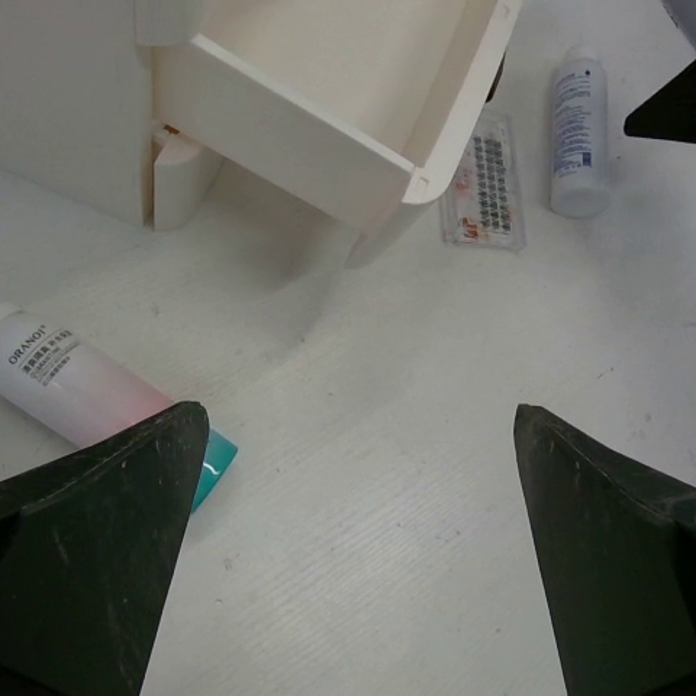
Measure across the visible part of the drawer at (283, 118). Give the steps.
True size ≈ 14.7 cm
Edges: (158, 118), (476, 118)
Apparent size = 476 - 158 = 318 px
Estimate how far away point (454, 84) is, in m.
0.282
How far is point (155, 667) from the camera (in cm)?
29.0
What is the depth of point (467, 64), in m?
0.281
